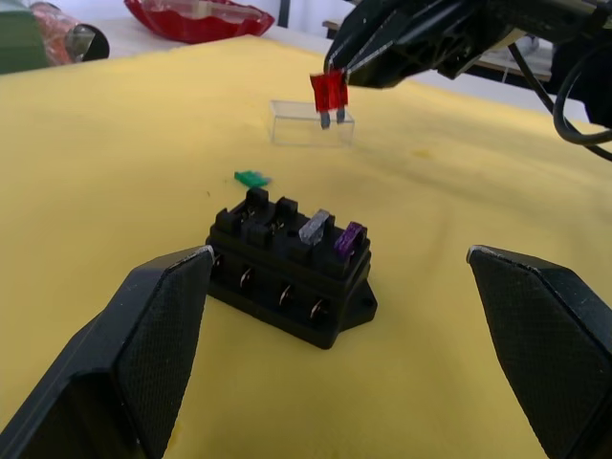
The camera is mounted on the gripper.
The purple fuse seen at x=348, y=239 is how far from the camera, in m? Reply in plain English.
Close to 0.146 metres.
Check whether the distance from the camera to point x=555, y=415 is below 0.12 metres.
Yes.
Depth comparison between the green fuse seen at x=251, y=177 and point x=374, y=404: which is farther? Reply in plain English.
Probably the green fuse seen at x=251, y=177.
Give the depth of point x=366, y=33 relative to the camera. (Unit: m) Reply in plain English.
About 0.151 metres from the camera.
Checking: how far is point x=416, y=21 from my camera right now, in m? Reply in plain English.
Looks like 0.149 metres.
how far is point x=358, y=145 from the green fuse seen at x=251, y=177 in real life
(Unit: m) Reply in plain English.
They're about 0.113 metres apart.
Now find how far the purple fuse seen at x=348, y=239 is from point x=555, y=415. (Unit: m) Reply in plain English.
Around 0.088 metres, point to point.
What's the range from the camera to point x=286, y=348, in m? Reply in plain English.
0.145 metres, roughly.
